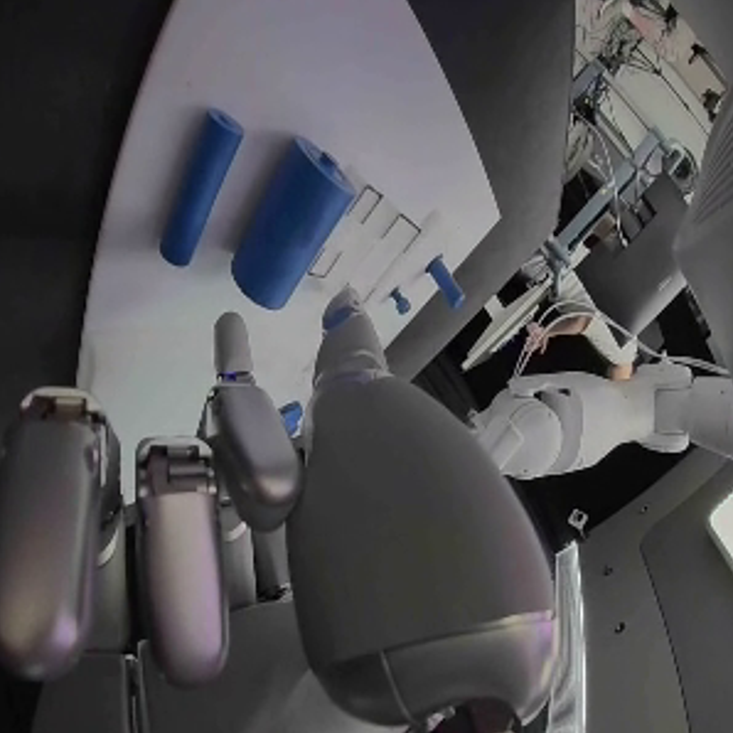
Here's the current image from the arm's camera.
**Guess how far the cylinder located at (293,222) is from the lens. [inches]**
About 4.9 in

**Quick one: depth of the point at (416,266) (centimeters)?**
About 30.8 cm

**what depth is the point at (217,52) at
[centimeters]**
About 8.2 cm

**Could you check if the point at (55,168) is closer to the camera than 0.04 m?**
No

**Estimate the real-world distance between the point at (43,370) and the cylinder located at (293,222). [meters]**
About 0.132 m

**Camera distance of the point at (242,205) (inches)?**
About 5.3 in

